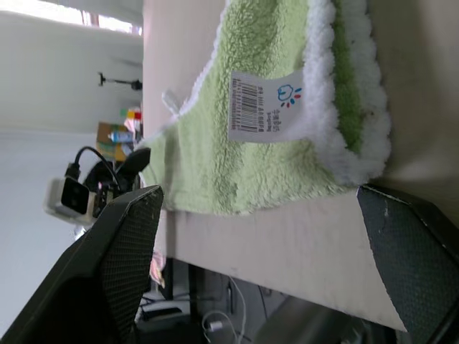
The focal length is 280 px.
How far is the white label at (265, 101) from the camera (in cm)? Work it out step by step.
Physical span ≈ 2.6 cm
Edge pixels: (265, 79), (265, 142)
Span in pixels = 142 - 79 = 63 px
Distance = focal length · physical span / span in pixels = 280 · 2.6 / 63 = 11.6 cm
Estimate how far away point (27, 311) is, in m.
0.052
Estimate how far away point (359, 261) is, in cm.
10.3
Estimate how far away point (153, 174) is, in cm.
37.8
